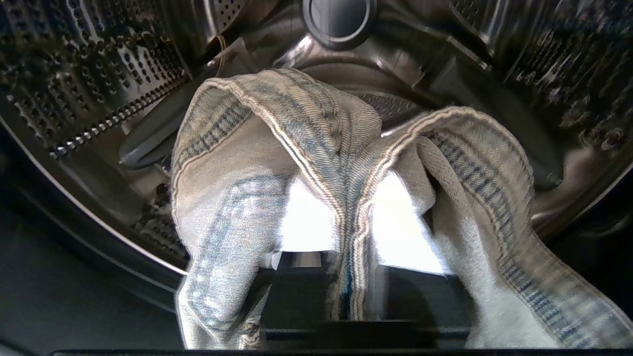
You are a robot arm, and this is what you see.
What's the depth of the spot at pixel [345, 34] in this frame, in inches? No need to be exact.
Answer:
21 in
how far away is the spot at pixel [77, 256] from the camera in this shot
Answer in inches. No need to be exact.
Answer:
9 in
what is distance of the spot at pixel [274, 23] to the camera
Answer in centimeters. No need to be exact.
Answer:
57 cm
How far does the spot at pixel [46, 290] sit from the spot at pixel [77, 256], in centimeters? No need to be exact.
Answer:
3 cm
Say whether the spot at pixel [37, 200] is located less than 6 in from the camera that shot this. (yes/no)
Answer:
No
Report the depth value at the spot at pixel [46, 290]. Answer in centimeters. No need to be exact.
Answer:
20 cm
